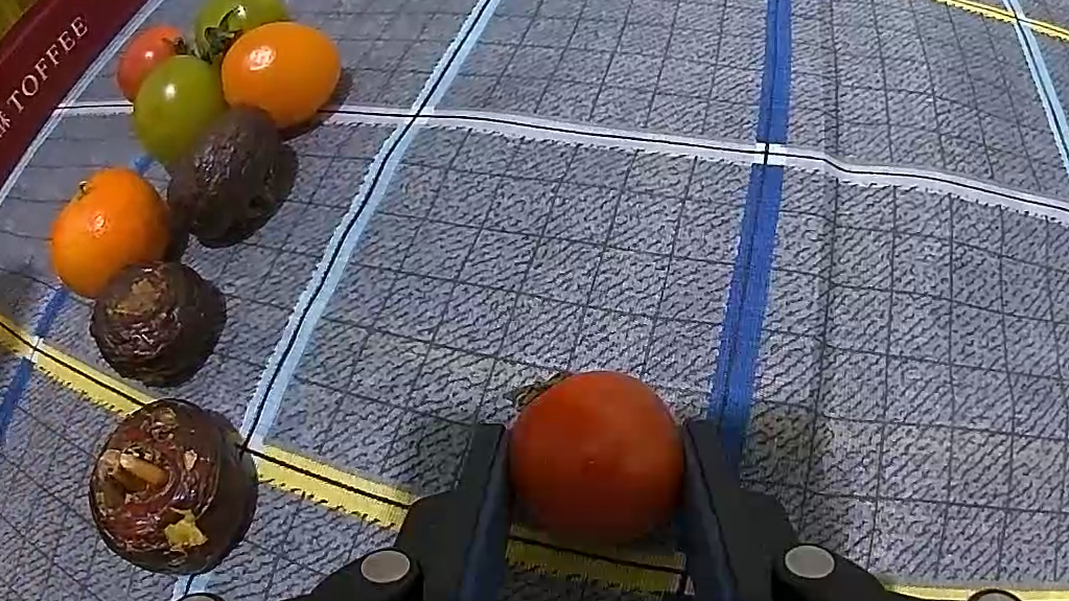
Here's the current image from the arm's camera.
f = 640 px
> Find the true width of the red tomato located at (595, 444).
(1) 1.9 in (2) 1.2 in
2
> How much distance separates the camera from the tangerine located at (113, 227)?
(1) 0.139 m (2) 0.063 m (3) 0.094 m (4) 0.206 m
1
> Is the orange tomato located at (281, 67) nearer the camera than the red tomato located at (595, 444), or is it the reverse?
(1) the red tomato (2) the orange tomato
1
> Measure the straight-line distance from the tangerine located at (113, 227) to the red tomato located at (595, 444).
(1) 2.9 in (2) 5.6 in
2
